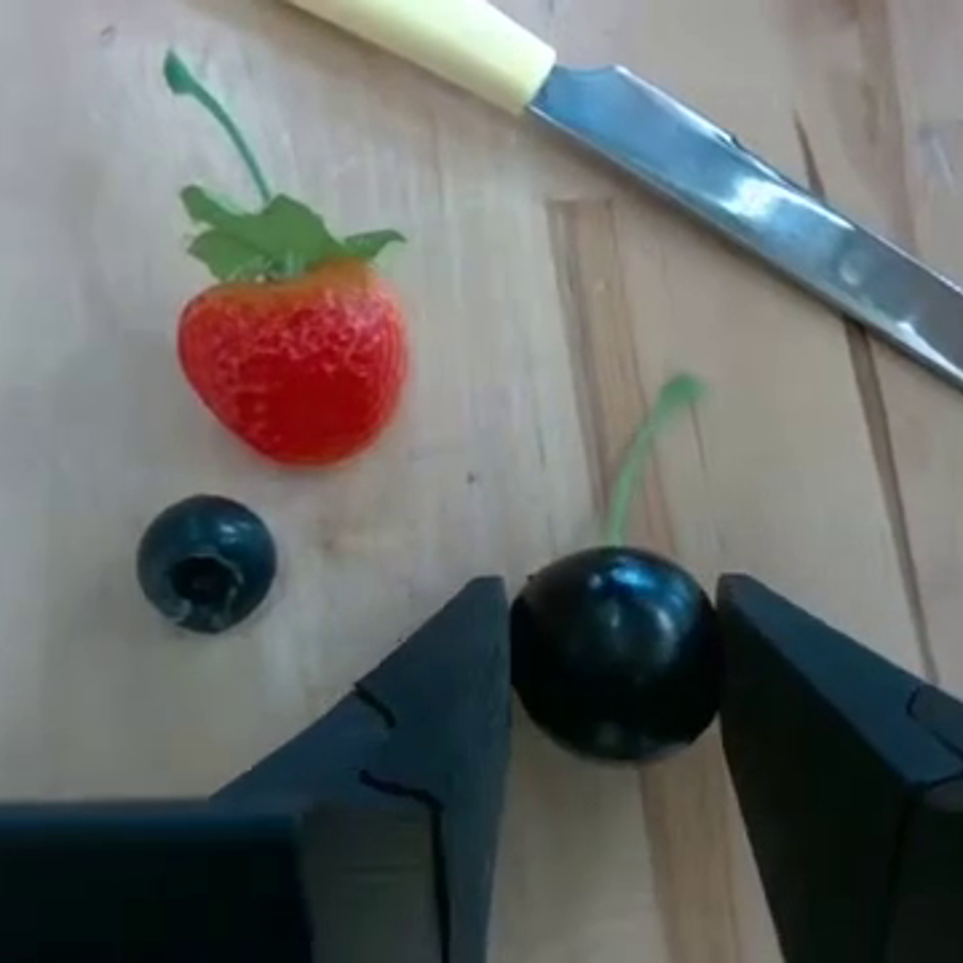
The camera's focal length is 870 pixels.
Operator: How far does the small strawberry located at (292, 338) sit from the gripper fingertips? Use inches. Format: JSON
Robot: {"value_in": 2.1}
